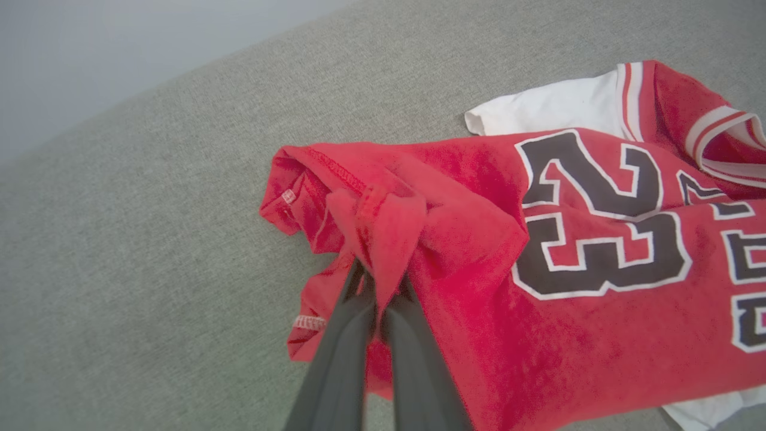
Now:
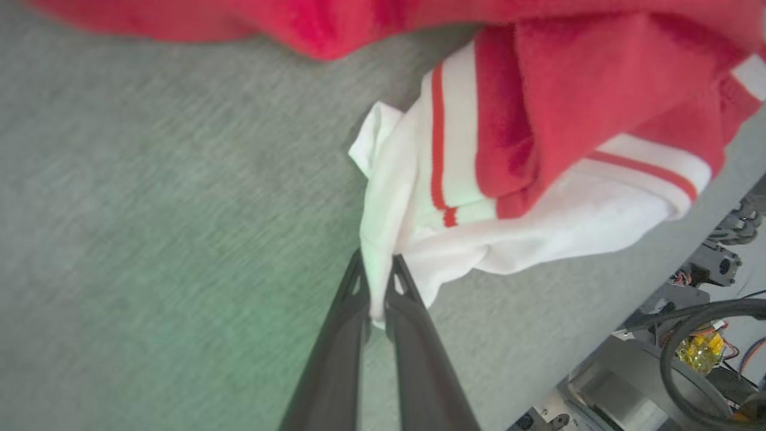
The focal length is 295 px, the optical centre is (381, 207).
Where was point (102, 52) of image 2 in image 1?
[271, 414]
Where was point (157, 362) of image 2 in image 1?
out of view
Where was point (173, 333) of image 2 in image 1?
out of view
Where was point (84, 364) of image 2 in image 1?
out of view
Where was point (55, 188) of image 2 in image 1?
out of view
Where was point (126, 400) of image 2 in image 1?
out of view
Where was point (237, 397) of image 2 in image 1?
out of view
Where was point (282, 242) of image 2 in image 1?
out of view
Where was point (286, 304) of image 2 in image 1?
out of view
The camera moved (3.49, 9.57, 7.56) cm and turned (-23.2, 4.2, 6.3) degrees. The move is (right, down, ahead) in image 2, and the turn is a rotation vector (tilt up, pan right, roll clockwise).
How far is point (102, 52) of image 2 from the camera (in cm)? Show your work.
Match in image 1: (271, 414)
Lens distortion: too large to triangulate
Depth ≈ 9.1 cm
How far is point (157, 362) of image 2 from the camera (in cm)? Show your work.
Match in image 1: out of view, so can't triangulate
Depth ≈ 10.5 cm
